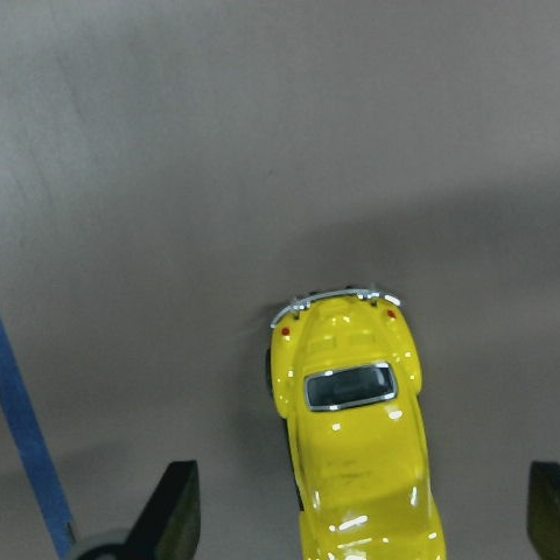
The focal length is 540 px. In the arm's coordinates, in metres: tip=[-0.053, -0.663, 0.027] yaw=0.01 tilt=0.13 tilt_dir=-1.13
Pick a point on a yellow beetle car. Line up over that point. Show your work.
Yellow beetle car: pixel (343, 366)
Where the gripper would land: (358, 475)
Offset right in the picture ≈ -0.005 m
Offset up in the picture ≈ 0.034 m
Picture right, in the arm's axes = (cos(yaw), sin(yaw)) = (cos(0.01), sin(0.01)) = (1.000, 0.010)
Picture up, in the arm's axes = (-sin(yaw), cos(yaw)) = (-0.010, 1.000)
Move = offset right * picture right + offset up * picture up = -0.005 * (1.000, 0.010) + 0.034 * (-0.010, 1.000) = (-0.005, 0.034) m
Goal = tip + move = (-0.053, -0.663) + (-0.005, 0.034) = (-0.058, -0.629) m
Distance to move = sqrt((-0.005)^2 + 0.034^2) = 0.034 m
Lined up to begin with (within 0.02 m)? 0.034 >= 0.02, so no
